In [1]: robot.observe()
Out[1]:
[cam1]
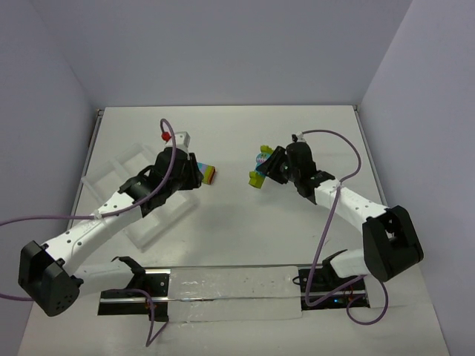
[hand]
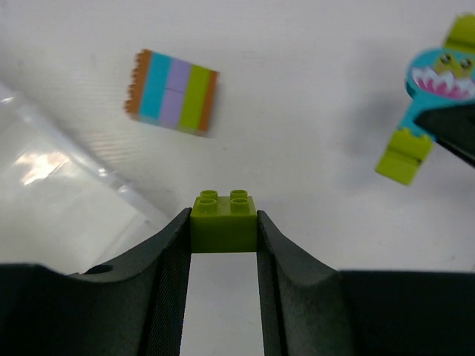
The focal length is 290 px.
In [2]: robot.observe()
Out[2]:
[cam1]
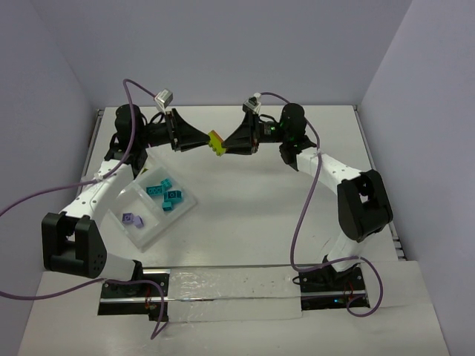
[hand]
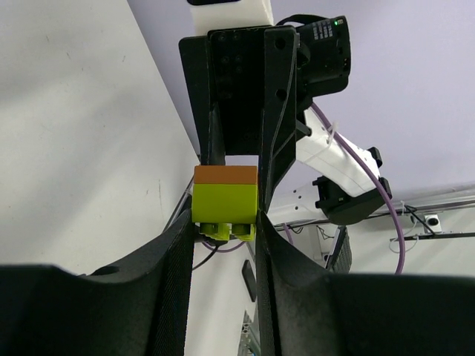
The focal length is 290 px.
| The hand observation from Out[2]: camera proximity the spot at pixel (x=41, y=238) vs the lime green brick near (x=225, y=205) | the lime green brick near (x=225, y=205) |
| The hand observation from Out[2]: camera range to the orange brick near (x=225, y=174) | 13.9 cm |
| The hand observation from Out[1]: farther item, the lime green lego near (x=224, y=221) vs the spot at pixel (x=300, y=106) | the spot at pixel (x=300, y=106) |
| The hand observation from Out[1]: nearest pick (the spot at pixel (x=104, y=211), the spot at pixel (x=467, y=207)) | the spot at pixel (x=104, y=211) |
